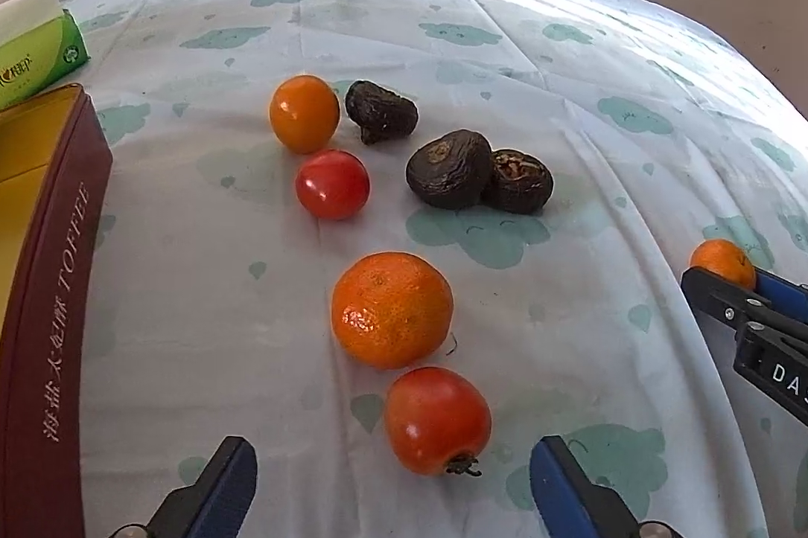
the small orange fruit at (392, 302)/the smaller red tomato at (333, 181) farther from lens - the smaller red tomato
